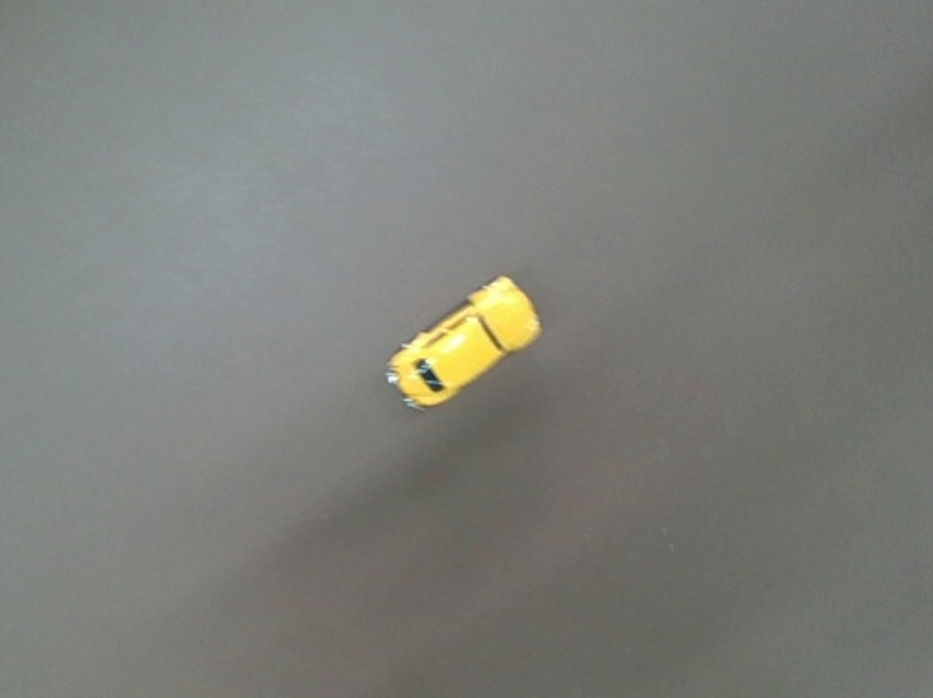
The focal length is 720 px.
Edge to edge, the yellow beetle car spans 5 cm.
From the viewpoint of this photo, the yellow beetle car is 48 cm away.
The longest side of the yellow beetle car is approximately 11 cm.
